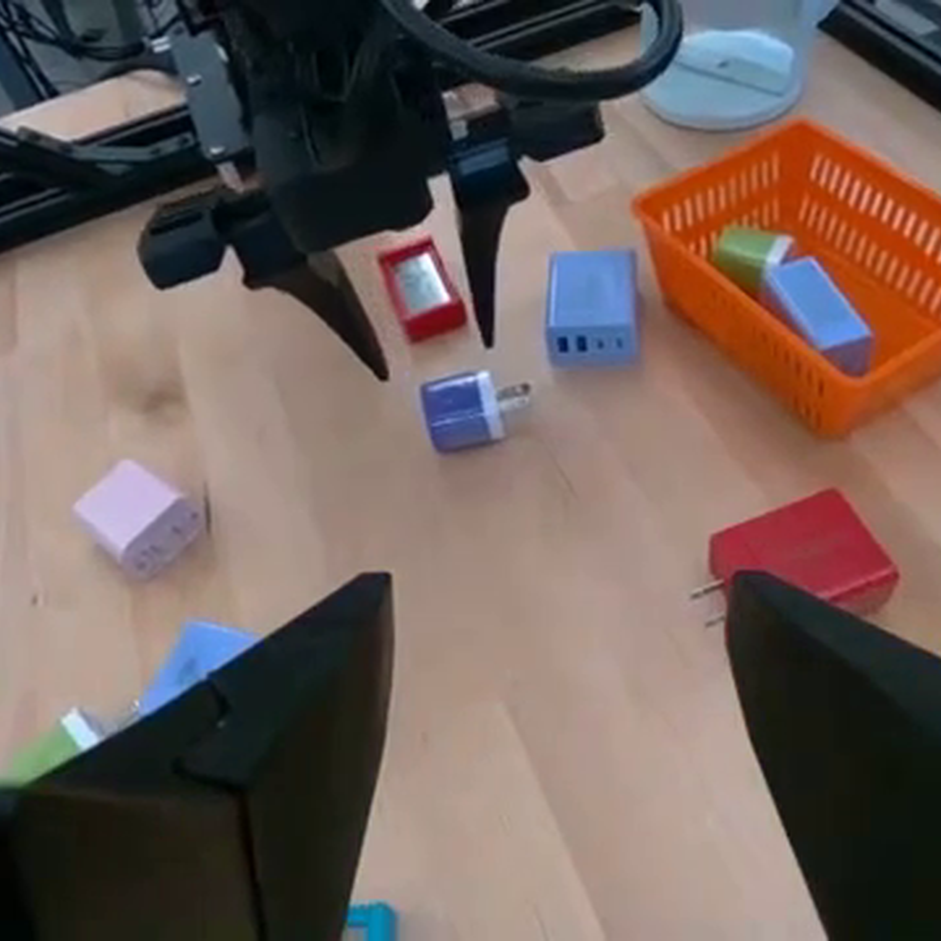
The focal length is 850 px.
With respect to the gripper, is the blue plug located at (471, 409) located on the left or on the right?
left
What distance along the pointing axis separates the jaws from the blue plug located at (471, 409) in cm?
~28.4cm
